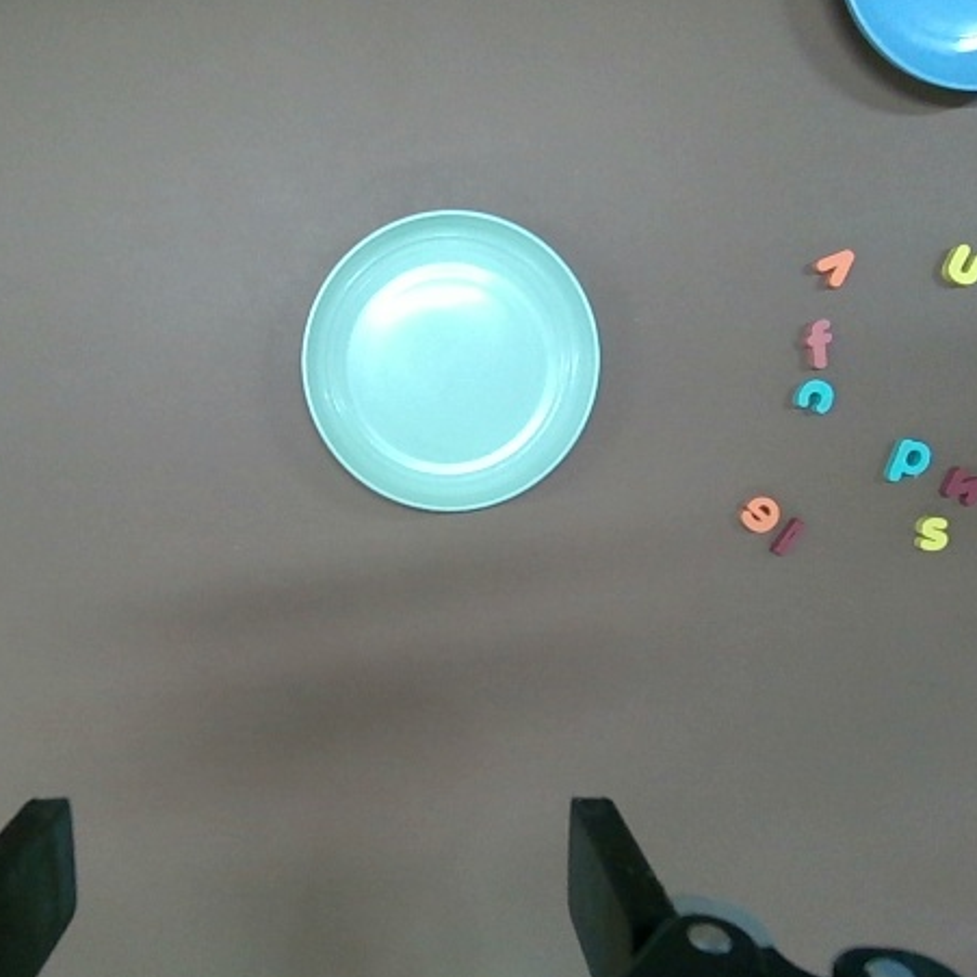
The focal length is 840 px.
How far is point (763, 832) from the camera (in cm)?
63.6
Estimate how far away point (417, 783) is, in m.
0.62
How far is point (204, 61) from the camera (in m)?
0.55
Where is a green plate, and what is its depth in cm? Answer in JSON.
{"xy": [451, 360], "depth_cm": 57.2}
